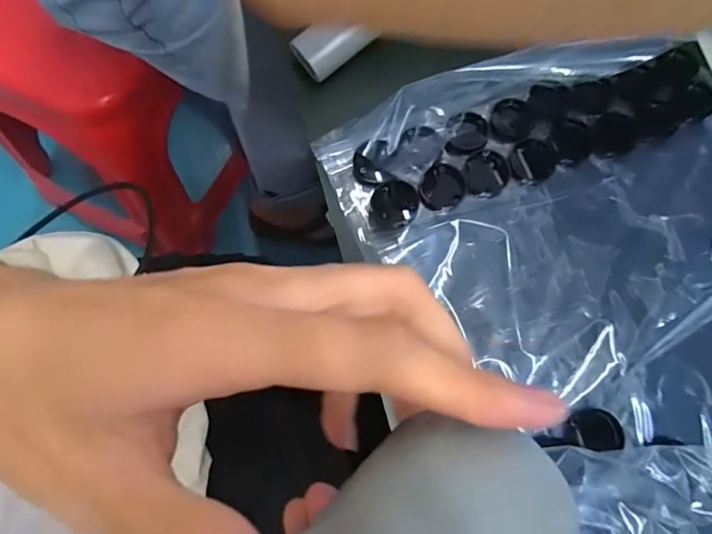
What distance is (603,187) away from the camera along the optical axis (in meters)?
0.328

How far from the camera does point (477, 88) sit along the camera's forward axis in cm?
32.5

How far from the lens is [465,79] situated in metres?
0.306

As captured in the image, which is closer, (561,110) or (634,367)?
(634,367)

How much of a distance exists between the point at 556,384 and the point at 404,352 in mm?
203

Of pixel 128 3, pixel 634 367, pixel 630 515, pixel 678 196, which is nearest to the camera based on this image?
pixel 630 515

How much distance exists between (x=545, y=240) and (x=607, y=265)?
42 mm

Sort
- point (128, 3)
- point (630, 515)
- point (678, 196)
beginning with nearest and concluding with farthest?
1. point (630, 515)
2. point (678, 196)
3. point (128, 3)

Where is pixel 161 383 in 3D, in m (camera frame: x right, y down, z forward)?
(-0.044, 0.026, 0.110)

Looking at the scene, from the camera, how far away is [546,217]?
0.317 m

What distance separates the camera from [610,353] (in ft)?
0.910

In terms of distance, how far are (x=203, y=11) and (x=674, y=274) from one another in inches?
18.63

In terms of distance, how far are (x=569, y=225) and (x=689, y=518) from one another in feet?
0.585

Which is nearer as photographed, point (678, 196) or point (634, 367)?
point (634, 367)

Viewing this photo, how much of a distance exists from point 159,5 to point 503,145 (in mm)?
359

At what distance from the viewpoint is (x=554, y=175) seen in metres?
0.327

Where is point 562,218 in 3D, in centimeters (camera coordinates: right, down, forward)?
(13.4, -3.1, 31.7)

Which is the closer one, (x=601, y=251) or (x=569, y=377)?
(x=569, y=377)

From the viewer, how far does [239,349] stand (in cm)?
11.0

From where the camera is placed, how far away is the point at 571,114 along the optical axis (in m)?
0.339

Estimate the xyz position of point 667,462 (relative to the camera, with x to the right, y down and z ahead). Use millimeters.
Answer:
(173, 108, 272)

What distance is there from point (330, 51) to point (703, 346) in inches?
12.04

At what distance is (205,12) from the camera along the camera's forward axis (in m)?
0.489
